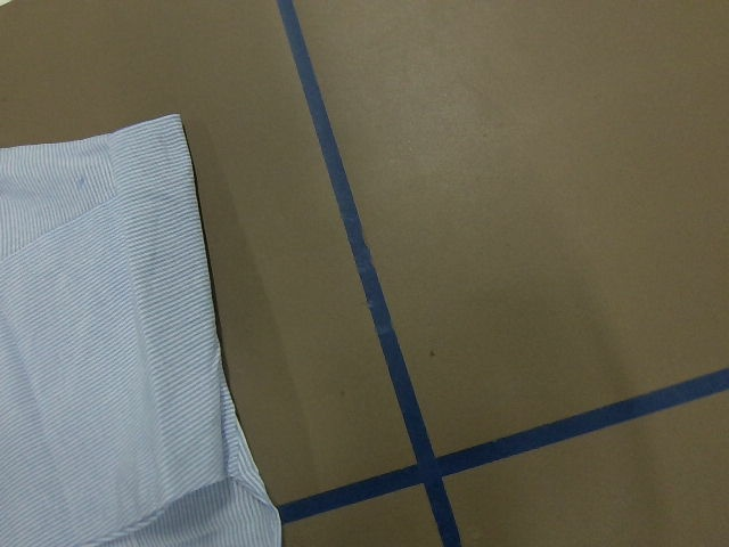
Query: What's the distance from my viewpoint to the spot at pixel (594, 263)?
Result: Roughly 0.28m.
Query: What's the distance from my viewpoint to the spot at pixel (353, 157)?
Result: Roughly 0.32m.
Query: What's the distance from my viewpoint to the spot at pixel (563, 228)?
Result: Roughly 0.29m.
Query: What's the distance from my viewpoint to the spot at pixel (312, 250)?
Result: Roughly 0.31m.
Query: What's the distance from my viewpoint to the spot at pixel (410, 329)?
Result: Roughly 0.29m.
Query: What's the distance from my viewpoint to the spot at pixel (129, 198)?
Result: Roughly 0.30m.
